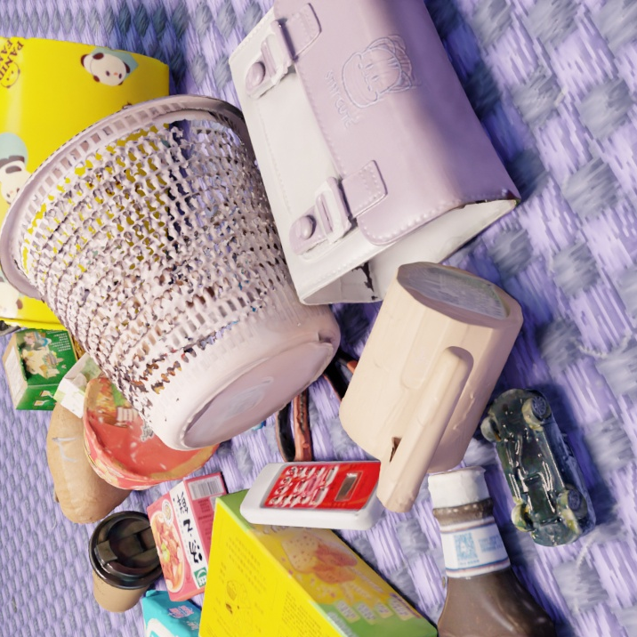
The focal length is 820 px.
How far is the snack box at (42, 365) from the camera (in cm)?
107.7
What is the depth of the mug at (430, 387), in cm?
48.2
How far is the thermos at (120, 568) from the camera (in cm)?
96.0
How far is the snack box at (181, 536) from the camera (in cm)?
83.1
